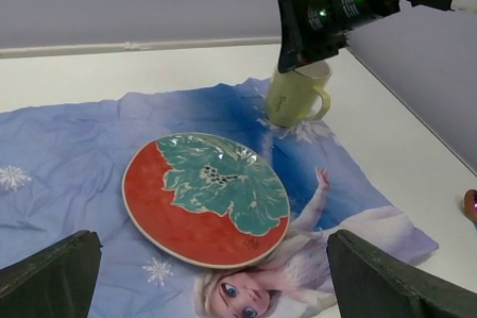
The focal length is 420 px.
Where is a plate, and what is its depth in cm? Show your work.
Pixel: (202, 195)
Opposite edges: (124, 172), (287, 227)
Span in pixels = sqrt((287 - 124)**2 + (227 - 172)**2) = 172 px
Actual span ~ 21.3 cm
Distance from the camera = focal length * actual span / span in pixels = 420 * 21.3 / 172 = 52.0 cm
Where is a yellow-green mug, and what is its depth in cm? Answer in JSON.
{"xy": [294, 90], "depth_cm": 62.5}
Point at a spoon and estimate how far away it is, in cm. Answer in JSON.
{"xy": [474, 204], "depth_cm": 67.3}
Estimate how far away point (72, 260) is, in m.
0.12
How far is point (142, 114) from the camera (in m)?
0.61
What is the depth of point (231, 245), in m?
0.50
